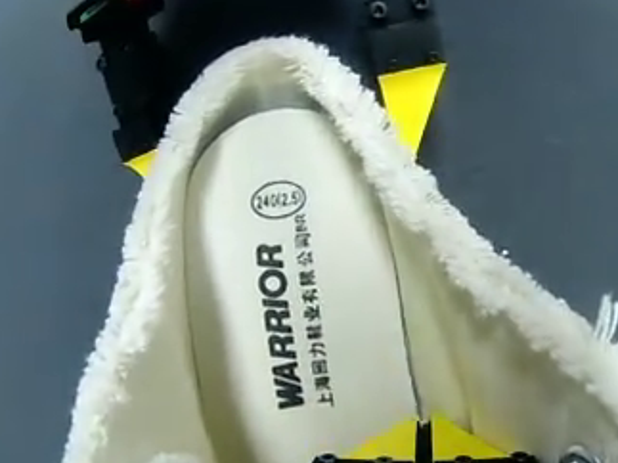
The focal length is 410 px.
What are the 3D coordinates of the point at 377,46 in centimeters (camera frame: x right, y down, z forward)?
(1.6, -5.2, 10.5)

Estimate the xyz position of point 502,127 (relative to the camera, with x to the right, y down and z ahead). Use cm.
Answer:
(7.1, -4.2, 13.8)

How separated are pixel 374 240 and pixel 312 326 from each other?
29 mm

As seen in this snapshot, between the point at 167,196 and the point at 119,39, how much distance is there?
0.075 metres

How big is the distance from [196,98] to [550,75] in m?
0.135

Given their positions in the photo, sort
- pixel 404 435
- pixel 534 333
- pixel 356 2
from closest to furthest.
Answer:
pixel 534 333 → pixel 404 435 → pixel 356 2

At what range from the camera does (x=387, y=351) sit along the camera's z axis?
10.3 centimetres

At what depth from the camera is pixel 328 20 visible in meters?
0.161

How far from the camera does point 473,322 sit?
0.080 meters

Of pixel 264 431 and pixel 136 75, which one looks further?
pixel 136 75

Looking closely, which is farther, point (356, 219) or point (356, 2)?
point (356, 2)

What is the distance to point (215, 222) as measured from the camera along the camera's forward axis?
0.381 feet

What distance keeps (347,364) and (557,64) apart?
0.146 m

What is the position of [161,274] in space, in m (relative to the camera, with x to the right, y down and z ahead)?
(-0.035, 0.009, 0.090)

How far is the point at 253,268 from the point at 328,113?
0.160 ft

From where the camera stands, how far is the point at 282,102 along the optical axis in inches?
4.74

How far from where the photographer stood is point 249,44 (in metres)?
0.112

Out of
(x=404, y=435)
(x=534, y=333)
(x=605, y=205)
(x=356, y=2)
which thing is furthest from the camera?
(x=356, y=2)

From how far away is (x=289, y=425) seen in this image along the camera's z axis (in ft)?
0.336

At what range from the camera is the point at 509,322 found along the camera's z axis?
68 mm

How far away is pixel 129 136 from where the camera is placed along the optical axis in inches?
5.41

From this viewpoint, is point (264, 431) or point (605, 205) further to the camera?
point (605, 205)
